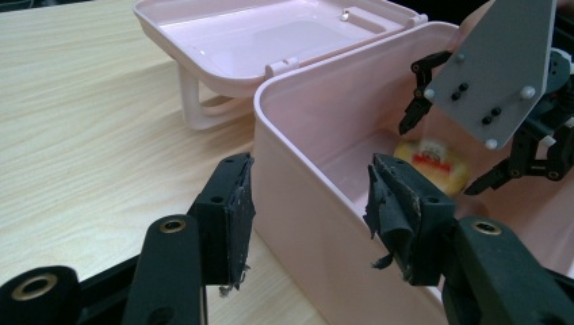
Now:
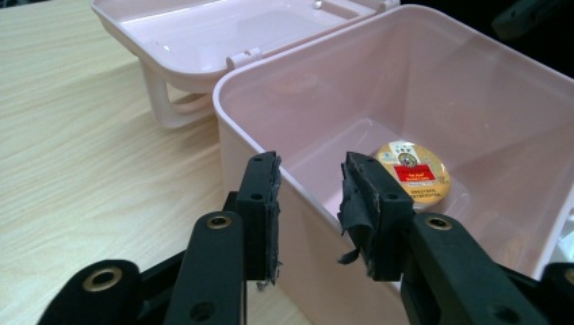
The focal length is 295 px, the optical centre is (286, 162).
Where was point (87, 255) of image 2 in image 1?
[115, 247]
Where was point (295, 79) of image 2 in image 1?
[327, 88]
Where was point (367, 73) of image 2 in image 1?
[392, 86]
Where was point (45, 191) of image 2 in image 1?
[77, 183]
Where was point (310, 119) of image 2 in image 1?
[335, 128]
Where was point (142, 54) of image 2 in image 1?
[182, 58]
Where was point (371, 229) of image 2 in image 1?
[411, 233]
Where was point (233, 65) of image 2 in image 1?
[272, 73]
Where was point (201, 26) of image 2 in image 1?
[233, 32]
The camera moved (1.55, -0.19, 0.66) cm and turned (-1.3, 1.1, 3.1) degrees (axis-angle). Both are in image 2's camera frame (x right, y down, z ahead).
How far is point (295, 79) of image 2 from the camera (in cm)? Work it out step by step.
Same point in image 1: (327, 88)
Lens distortion: small
Without the rotation = (327, 88) rotated by (1.3, -1.1, -3.1) degrees = (317, 79)
Shift in x = 317 - 295 = 22 px
Pixels from centre = 317 - 286 = 31 px
Depth = (focal length * move right - pixels from centre * move ahead) / shift = (295 * 1.55 - 31 * 0.66) / 22 = (457.25 - 20.46) / 22 = 436.79 / 22 = 19.9 cm
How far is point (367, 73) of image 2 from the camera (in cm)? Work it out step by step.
Same point in image 1: (392, 86)
Lens distortion: small
Without the rotation = (392, 86) rotated by (1.3, -1.1, -3.1) degrees = (382, 74)
Shift in x = 382 - 367 = 15 px
Pixels from centre = 382 - 286 = 96 px
Depth = (focal length * move right - pixels from centre * move ahead) / shift = (295 * 1.55 - 96 * 0.66) / 15 = (457.25 - 63.36) / 15 = 393.89 / 15 = 26.3 cm
